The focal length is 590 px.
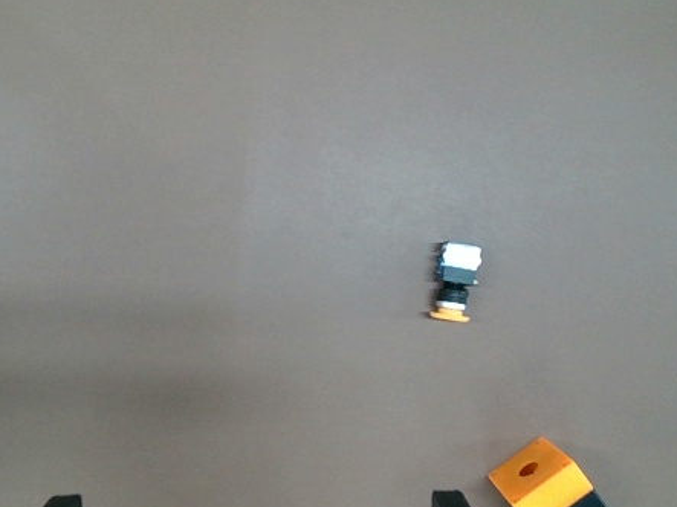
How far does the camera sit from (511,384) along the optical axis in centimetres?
62.0

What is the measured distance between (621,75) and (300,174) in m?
0.337

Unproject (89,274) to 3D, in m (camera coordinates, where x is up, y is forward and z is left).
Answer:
(-0.021, 0.583, 0.253)

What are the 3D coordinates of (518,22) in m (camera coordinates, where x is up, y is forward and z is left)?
(0.229, 0.610, -0.177)

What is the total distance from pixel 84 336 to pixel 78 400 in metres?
0.068

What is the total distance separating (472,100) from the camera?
0.609m

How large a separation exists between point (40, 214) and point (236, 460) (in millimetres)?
321

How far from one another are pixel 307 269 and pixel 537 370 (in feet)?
0.853

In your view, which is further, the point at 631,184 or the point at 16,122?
the point at 631,184

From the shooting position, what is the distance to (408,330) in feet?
2.002

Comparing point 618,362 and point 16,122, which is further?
point 618,362

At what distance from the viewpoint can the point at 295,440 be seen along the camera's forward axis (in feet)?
1.980

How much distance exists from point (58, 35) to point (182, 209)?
0.686 ft

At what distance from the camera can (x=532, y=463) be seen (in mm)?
595

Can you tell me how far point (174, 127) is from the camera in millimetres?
586

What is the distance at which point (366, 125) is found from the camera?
60.2cm

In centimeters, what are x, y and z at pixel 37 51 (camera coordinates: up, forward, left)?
(20.0, 57.3, 29.8)

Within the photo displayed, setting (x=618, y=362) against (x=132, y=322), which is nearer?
(x=132, y=322)

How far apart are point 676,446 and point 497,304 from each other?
0.247 m

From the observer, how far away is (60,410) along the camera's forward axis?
583 millimetres

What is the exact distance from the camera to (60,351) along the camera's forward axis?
582 mm
